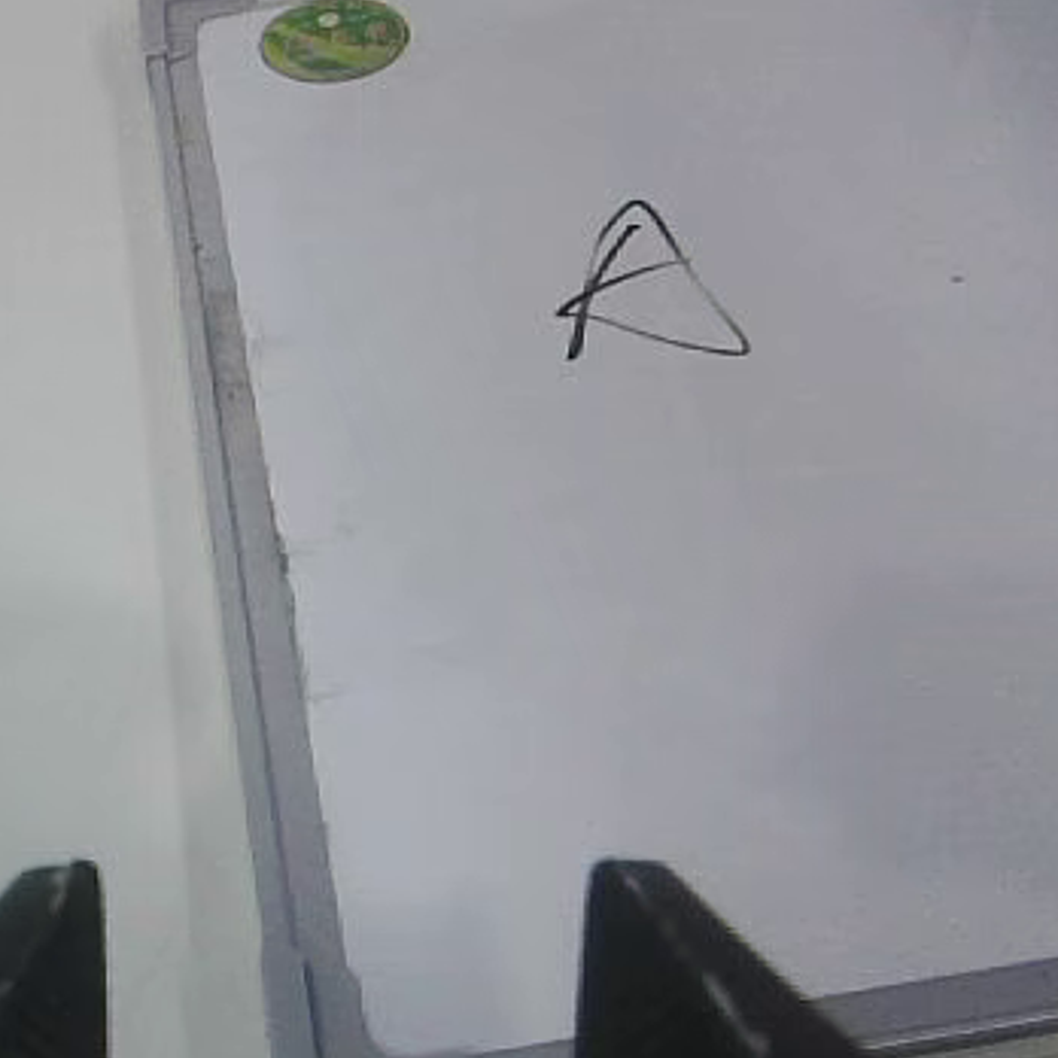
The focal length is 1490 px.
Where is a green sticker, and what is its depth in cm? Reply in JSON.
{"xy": [329, 41], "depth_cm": 45.7}
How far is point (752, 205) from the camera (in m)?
0.395
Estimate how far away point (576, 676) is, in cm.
31.5
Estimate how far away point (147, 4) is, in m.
0.479
